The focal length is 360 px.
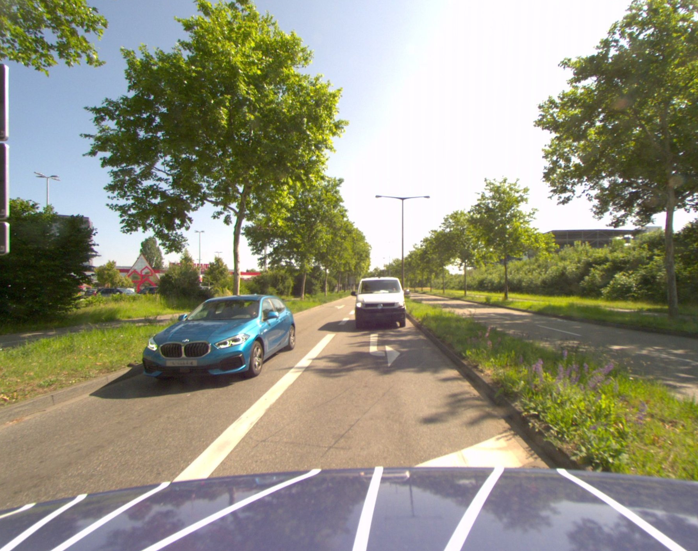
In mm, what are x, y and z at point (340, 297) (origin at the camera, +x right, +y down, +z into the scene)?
(-761, 2866, 44455)

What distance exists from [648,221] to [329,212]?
21474 mm

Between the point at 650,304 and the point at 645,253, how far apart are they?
8.07 m

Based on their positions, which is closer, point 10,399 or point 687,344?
point 10,399

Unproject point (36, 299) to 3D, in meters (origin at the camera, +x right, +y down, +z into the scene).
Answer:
(-12.39, 0.99, 15.43)

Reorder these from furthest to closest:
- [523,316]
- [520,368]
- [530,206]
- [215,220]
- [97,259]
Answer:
[530,206] > [523,316] > [215,220] > [97,259] > [520,368]

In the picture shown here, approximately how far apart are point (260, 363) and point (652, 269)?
36277 mm

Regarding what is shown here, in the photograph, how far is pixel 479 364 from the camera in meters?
6.16

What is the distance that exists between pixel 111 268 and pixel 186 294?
34794 mm

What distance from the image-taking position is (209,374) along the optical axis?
570 cm

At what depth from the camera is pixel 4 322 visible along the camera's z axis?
1419 cm

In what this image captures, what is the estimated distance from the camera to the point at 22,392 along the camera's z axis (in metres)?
5.91

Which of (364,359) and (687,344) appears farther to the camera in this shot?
(687,344)

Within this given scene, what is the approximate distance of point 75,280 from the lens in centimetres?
1619

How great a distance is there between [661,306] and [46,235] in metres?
37.3

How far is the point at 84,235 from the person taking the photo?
52.2ft

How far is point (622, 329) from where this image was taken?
13.1 metres

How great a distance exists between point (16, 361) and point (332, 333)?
25.9ft

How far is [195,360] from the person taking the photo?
5.77m

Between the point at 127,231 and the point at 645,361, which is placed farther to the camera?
the point at 127,231

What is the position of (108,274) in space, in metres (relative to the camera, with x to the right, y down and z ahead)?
(-34.52, 0.07, 55.12)

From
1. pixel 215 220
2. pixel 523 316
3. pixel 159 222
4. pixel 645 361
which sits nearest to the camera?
pixel 645 361

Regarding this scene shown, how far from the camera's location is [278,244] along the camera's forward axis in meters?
31.7
